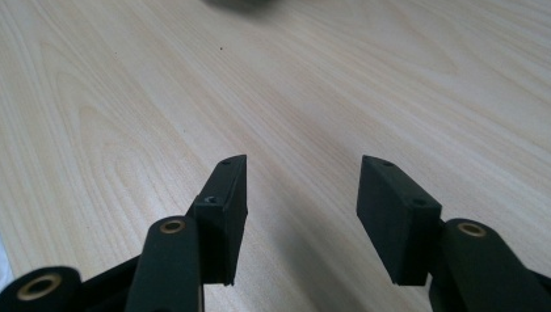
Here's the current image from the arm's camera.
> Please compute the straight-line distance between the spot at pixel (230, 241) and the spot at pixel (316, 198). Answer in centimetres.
Approximately 6.7 centimetres
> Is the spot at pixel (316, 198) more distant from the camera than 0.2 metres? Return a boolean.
False
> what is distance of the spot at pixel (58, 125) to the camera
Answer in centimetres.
Approximately 17.6 centimetres
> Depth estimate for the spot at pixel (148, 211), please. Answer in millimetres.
Approximately 142 millimetres
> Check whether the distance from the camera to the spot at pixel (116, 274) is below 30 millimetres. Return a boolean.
False
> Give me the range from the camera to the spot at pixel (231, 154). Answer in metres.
Approximately 0.149 metres
